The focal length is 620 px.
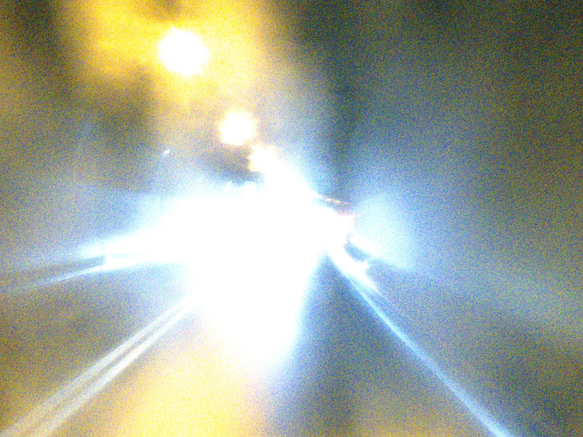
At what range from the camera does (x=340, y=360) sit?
6.97 meters

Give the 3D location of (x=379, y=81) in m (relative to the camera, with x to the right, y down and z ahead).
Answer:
(2.30, -3.44, 16.32)

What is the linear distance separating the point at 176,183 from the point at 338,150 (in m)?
9.32

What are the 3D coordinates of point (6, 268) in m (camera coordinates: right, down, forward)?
(-6.89, 1.17, 15.07)

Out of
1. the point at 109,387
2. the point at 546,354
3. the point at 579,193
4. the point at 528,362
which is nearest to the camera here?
the point at 109,387

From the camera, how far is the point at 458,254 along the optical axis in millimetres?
12268

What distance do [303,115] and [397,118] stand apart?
16.1 ft

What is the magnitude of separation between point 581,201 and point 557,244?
79 cm

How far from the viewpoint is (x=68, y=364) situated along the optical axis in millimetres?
6527

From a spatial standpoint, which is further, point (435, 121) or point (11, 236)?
point (11, 236)

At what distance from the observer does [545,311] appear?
784cm

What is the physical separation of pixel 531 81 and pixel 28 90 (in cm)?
1206

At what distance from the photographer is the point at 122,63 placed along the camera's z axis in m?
14.7

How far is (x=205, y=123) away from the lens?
23.5 m

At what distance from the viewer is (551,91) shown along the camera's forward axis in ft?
25.7

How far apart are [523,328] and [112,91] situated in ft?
43.5

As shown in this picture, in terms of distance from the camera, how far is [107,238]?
2314 centimetres

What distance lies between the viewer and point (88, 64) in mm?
14776

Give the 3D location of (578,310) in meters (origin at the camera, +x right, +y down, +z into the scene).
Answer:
(3.24, 0.99, 6.98)

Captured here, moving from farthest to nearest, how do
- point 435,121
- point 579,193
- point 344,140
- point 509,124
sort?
point 344,140 → point 435,121 → point 509,124 → point 579,193

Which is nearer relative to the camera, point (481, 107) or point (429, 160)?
point (481, 107)

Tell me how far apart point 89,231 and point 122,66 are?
8049 mm

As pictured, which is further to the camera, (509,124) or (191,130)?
(191,130)
